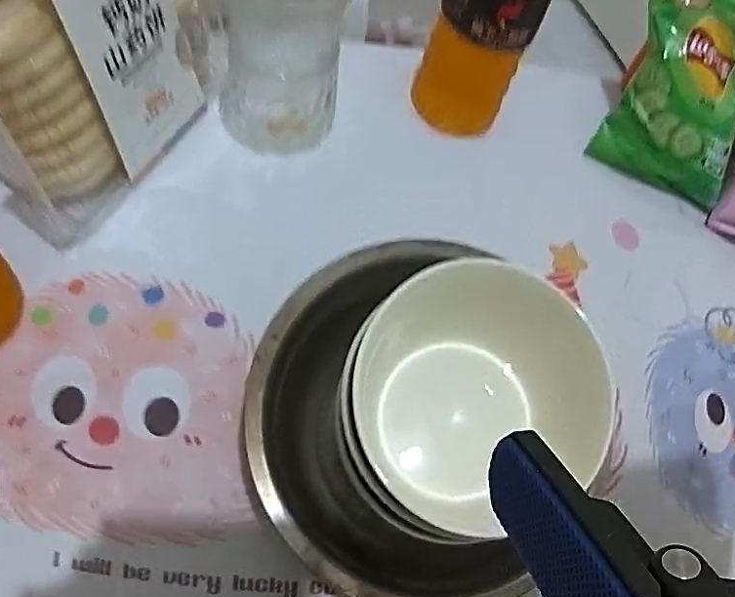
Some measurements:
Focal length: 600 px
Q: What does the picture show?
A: A gripper is over a cartoon-print tabletop with stacked bowls in a metal basin, surrounded by snacks, a drink bottle and a clear glass container.
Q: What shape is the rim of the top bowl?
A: The rim is round.
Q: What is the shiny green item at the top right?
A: It is a bag of Lay's chips.
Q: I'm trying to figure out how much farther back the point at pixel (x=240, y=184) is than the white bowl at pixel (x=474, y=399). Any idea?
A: 9 centimetres
